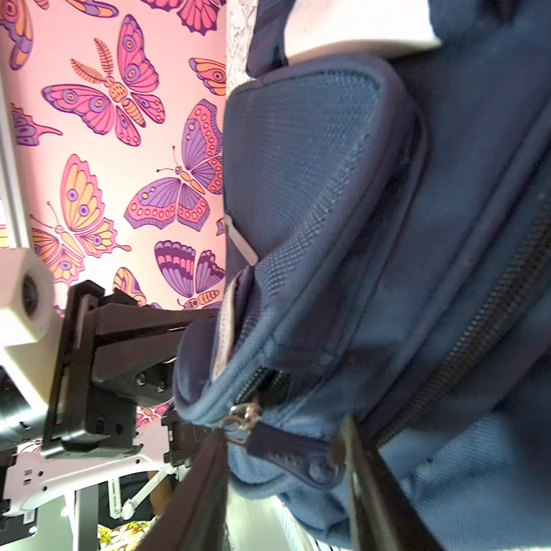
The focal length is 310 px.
You point straight at the bag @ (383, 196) after moving three centimetres to the right and seven centimetres up.
Counting only the direction the gripper points, the bag is ahead of the jaw tips by two centimetres.
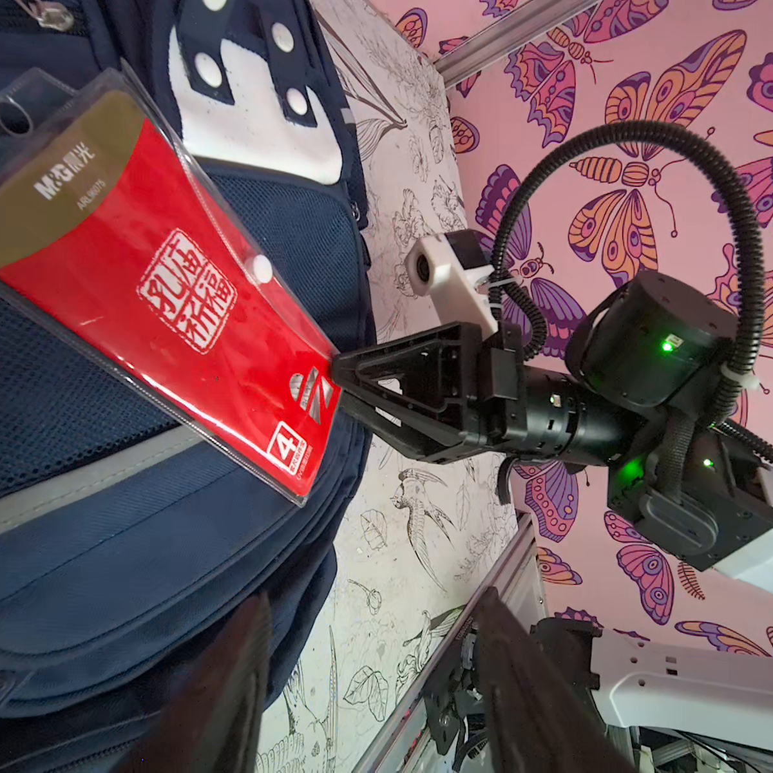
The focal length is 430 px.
You point straight at the red packet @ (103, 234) after moving nine centimetres to the left and six centimetres up.
Counting only the direction the gripper points, the red packet is ahead of the jaw tips by ten centimetres.
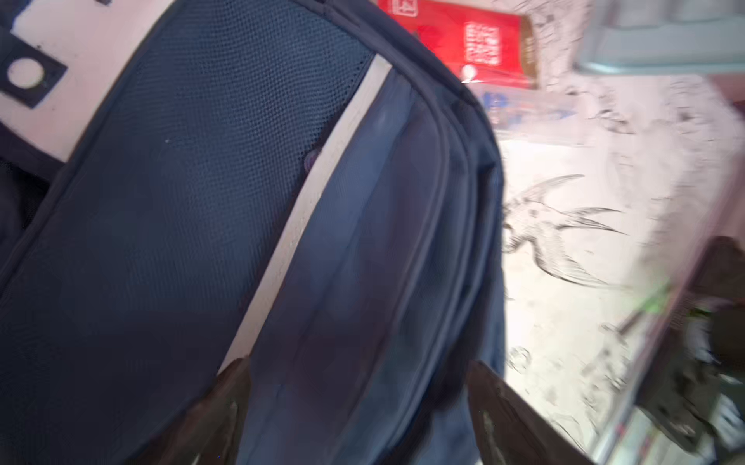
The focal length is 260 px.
You point straight at the red packet after moving twelve centimetres to the right and twelve centimetres up.
Counting only the direction the gripper points, the red packet is ahead of the jaw tips by twenty-three centimetres.
